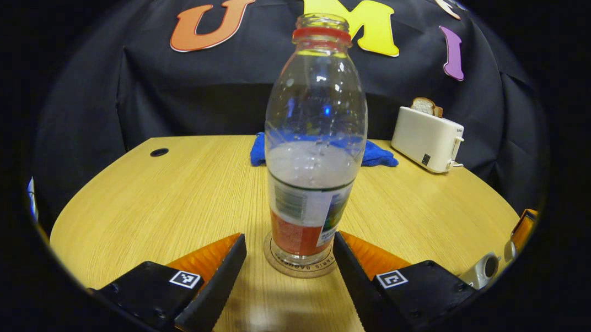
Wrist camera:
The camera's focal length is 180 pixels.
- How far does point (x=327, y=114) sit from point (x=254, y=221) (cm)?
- 17.5 centimetres
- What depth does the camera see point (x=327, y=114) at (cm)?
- 8.0 centimetres
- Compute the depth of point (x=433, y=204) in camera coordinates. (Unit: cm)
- 24.1 centimetres
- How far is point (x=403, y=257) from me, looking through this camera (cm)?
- 14.9 centimetres
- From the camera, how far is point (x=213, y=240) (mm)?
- 165 millimetres
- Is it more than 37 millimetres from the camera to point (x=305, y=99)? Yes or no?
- yes
